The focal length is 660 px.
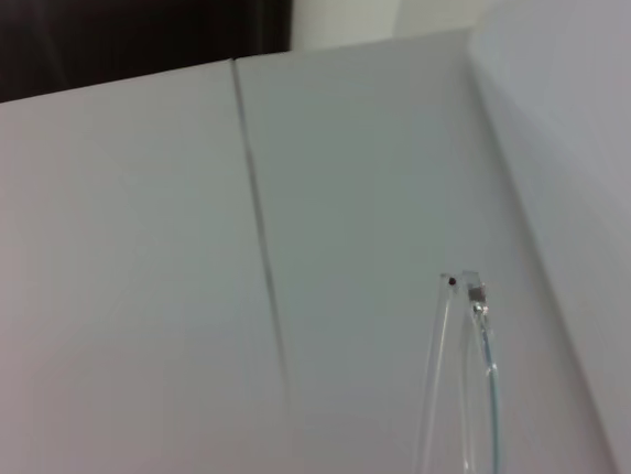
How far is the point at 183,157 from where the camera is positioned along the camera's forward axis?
954 millimetres

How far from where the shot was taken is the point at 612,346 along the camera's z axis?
80.0 cm

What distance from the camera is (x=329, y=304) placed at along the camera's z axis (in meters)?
0.871

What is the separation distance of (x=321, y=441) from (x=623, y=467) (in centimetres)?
36.7

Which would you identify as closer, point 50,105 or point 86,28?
point 50,105

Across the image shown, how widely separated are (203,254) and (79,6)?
7.795ft

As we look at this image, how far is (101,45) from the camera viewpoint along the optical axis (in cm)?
309.7

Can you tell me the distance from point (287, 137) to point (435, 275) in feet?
0.952

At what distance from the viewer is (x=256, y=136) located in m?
0.967

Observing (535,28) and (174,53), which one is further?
(174,53)

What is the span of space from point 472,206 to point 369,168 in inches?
6.05

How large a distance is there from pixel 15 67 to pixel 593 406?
3036 mm

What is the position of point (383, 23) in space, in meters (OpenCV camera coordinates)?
(0.152, -0.476, 1.490)

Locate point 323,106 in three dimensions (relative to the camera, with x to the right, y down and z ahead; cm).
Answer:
(1.1, -19.4, 98.7)

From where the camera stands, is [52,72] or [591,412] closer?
[591,412]

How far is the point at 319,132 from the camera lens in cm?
96.9

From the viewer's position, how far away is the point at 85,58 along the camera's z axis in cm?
315.0

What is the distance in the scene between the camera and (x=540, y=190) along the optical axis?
2.962 ft

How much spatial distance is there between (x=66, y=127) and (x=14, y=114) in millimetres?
83

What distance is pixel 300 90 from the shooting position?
0.996 meters

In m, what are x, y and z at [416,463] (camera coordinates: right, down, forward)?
(0.120, 0.269, 0.800)
